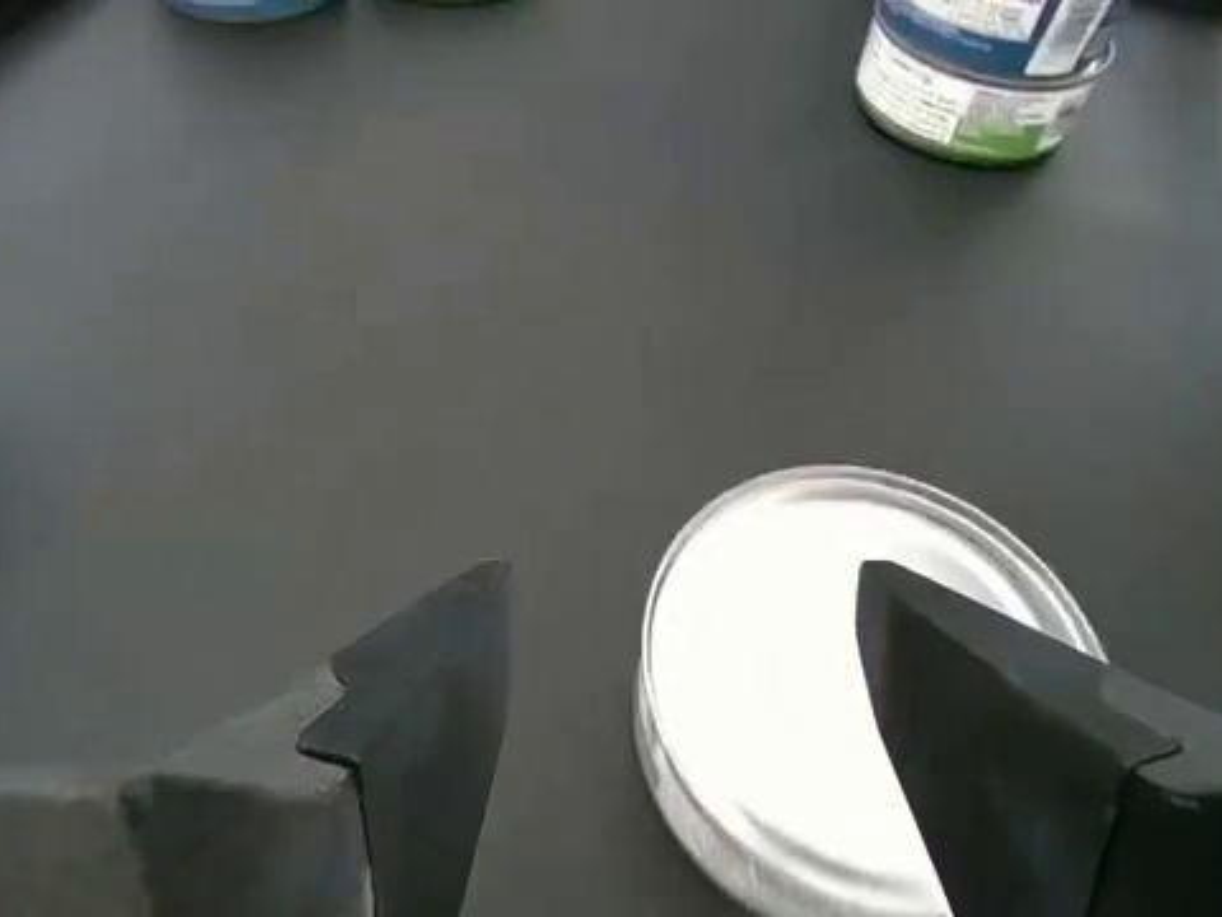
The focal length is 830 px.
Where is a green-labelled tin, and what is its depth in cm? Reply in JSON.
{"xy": [976, 118], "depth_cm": 29.0}
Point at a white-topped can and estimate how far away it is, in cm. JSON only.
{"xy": [772, 780], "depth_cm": 13.0}
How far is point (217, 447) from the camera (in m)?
0.210
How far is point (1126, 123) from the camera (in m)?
0.331
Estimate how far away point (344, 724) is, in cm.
6.4
